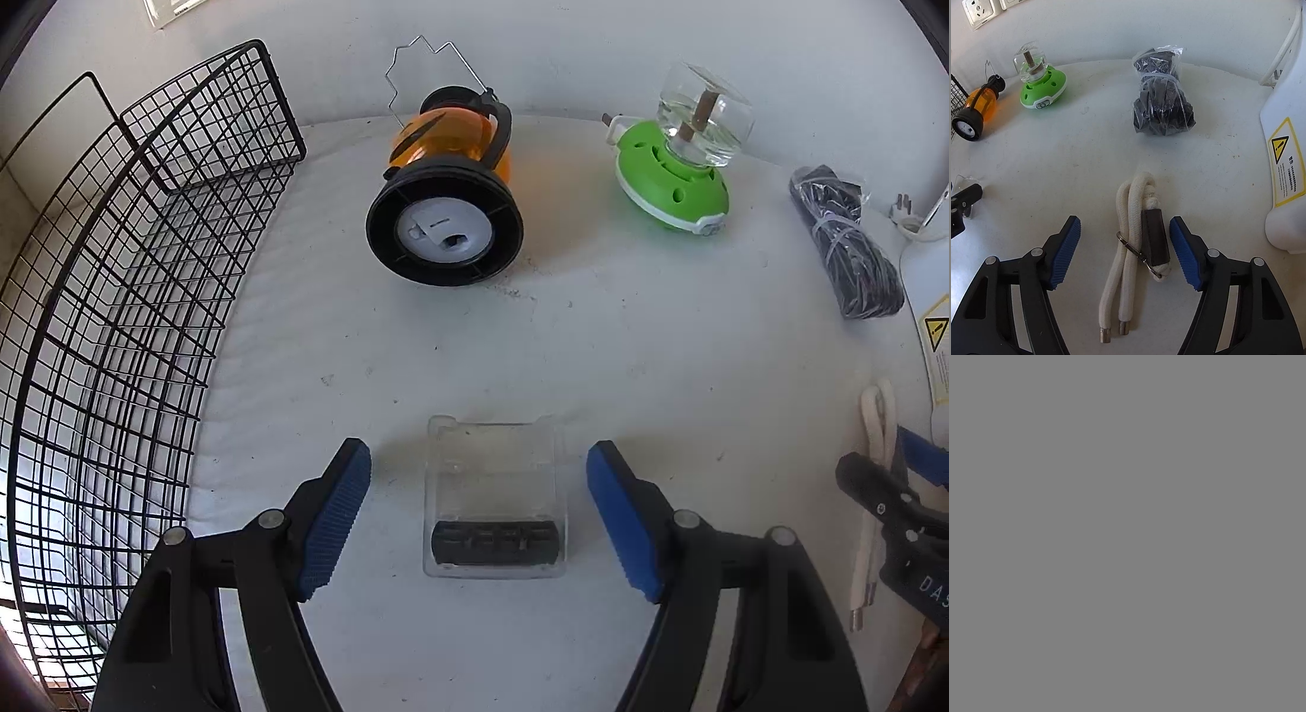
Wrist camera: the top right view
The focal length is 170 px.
The camera sees the point at <1147, 270> at a depth of 11.1cm.
The point at <1092, 95> has a depth from the camera of 17.8cm.
Of the point at <1203, 186> and the point at <1194, 291>, the more distant from the viewpoint is the point at <1203, 186>.
